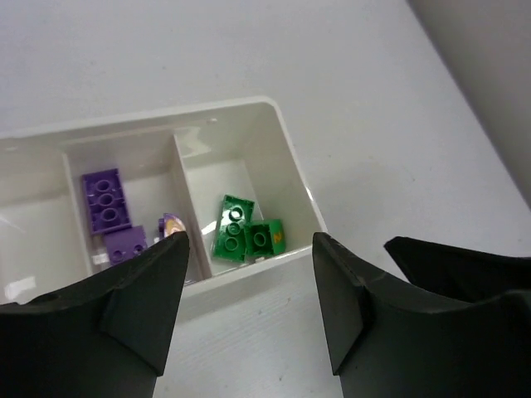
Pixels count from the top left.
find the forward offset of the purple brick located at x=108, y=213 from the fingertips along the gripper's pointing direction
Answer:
Roughly 8.5 centimeters
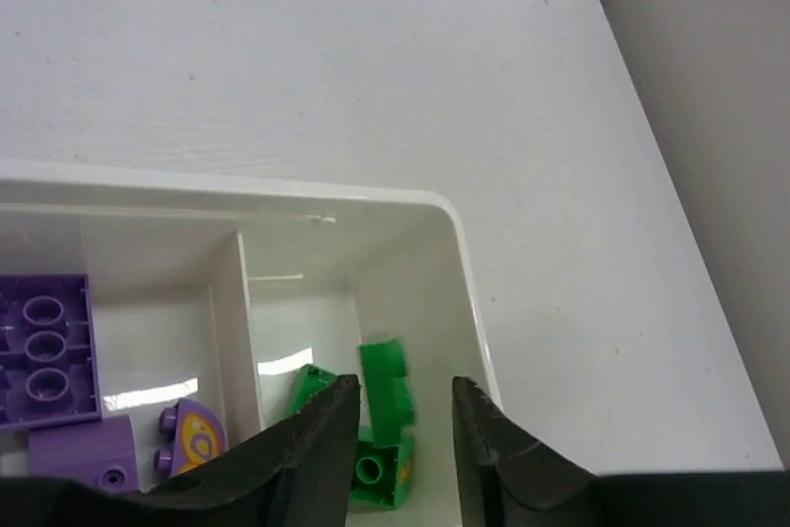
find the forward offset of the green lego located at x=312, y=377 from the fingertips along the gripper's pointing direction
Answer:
Roughly 6.6 centimeters
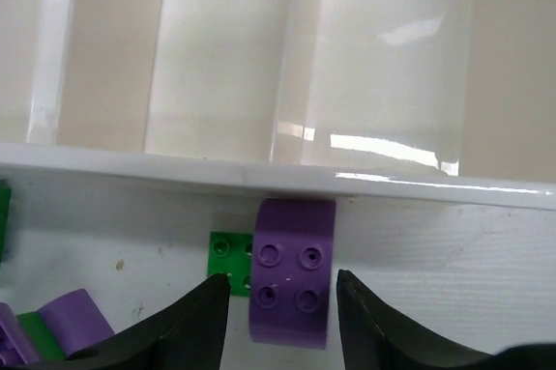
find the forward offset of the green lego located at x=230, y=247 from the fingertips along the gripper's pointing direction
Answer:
Roughly 3.6 centimeters
